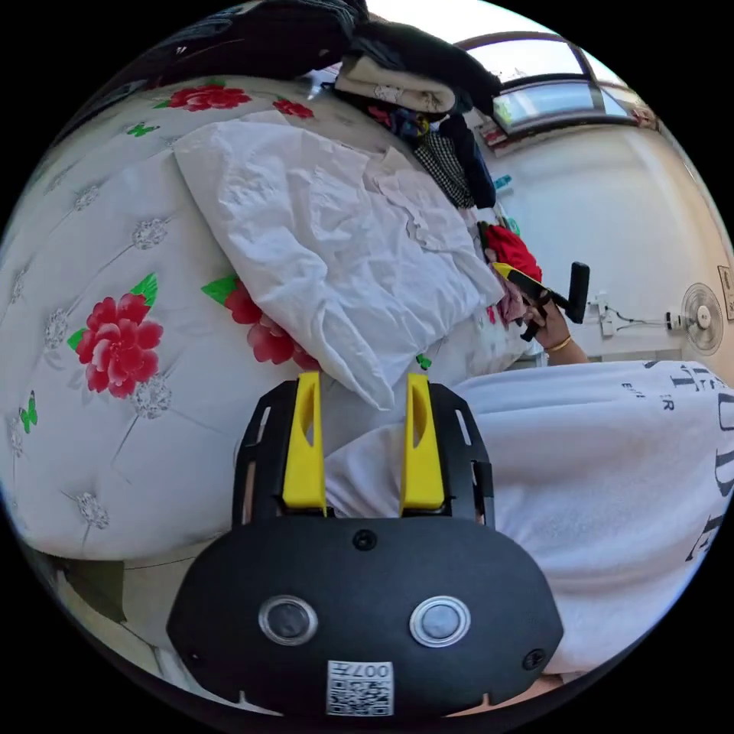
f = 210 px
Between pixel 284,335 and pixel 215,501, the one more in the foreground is pixel 215,501.
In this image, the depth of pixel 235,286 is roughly 178 millimeters.
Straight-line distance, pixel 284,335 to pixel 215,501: 176 millimeters.
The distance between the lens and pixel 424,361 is 352 millimeters.
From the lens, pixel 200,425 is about 147 millimeters away.
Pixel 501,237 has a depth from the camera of 679 millimeters.
